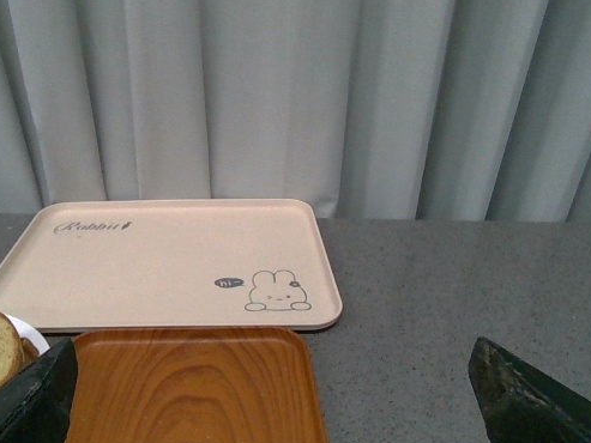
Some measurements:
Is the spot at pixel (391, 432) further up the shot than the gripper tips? no
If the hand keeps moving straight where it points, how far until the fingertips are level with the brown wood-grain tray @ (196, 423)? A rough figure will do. 17 cm
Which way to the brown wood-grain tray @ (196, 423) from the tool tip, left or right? left
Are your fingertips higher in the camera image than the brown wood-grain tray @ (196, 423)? yes
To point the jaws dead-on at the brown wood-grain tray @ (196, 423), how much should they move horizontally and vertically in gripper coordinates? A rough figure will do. 3 cm left, 24 cm down
